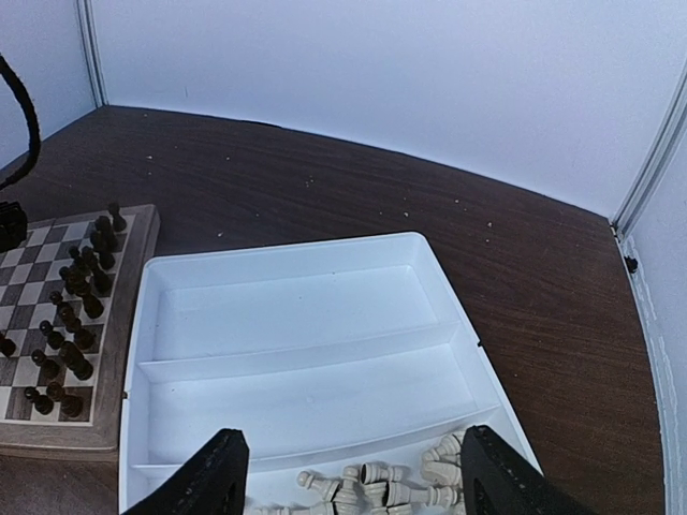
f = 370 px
[request] By how much does the camera's distance to the spot at pixel (x=225, y=188) exceed its distance to the spot at pixel (x=616, y=411) (cm)?
[reply] Around 20.4 centimetres.
[request] Which is at a greater distance from the camera, the spot at pixel (x=350, y=407) or the spot at pixel (x=59, y=259)?
[reply] The spot at pixel (x=59, y=259).
[request] Does the camera see the spot at pixel (x=500, y=203) at a greater distance than the spot at pixel (x=296, y=86)? True or false?
[reply] False.
[request] Tell me how far into the scene the spot at pixel (x=112, y=280) sits, measured from the camera. I need it in cm.
[reply] Around 30.1 centimetres.
[request] Report the point-to-point distance between the spot at pixel (x=350, y=407) and the spot at pixel (x=616, y=411). I need it in cm.
[reply] Around 25.8 centimetres.
